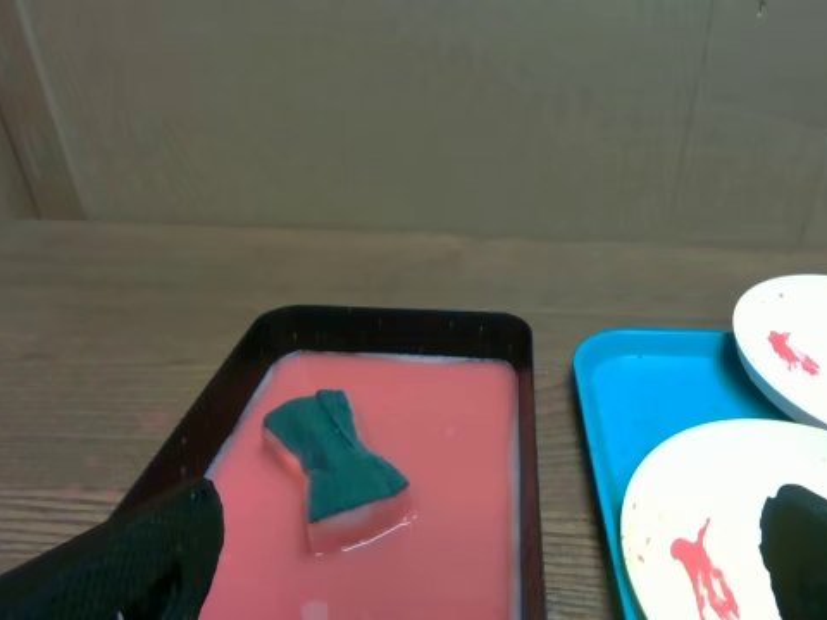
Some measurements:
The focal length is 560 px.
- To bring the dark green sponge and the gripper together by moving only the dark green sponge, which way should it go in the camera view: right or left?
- Right.
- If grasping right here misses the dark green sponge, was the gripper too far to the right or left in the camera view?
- Right.
